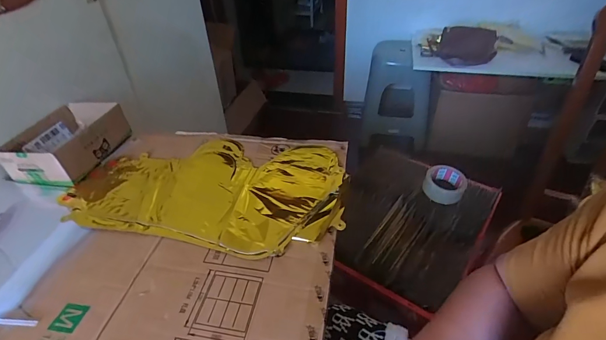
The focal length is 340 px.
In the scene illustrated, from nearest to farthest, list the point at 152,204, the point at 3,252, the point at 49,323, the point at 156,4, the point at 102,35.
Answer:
the point at 49,323 < the point at 152,204 < the point at 3,252 < the point at 102,35 < the point at 156,4

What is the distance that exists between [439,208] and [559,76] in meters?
1.562

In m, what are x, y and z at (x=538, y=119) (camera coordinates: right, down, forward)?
(1.358, -0.290, 1.942)

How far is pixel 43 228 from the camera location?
64.2 cm

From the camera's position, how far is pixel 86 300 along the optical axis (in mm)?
415

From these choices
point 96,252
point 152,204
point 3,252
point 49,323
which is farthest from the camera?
point 3,252

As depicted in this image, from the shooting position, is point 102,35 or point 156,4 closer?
point 102,35

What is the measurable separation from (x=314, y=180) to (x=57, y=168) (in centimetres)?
43.5

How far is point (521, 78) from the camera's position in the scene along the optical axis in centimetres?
183.6

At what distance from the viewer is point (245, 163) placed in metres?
0.625

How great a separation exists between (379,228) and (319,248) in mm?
347

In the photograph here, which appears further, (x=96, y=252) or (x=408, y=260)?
(x=408, y=260)

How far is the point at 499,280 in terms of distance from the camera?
35.6 cm

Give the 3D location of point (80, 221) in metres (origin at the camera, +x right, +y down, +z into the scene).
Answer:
(-0.342, 0.079, 0.519)

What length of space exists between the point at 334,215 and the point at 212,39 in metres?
2.023

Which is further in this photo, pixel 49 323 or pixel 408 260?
pixel 408 260

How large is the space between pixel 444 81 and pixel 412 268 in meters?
1.600

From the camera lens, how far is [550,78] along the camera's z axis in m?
1.844

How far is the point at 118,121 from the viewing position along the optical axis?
2.232 feet

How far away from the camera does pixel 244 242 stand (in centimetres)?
47.3

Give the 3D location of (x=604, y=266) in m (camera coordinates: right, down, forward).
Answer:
(0.197, 0.064, 0.221)

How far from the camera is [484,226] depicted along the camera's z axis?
0.833 m

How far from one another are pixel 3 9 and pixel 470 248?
3.425ft
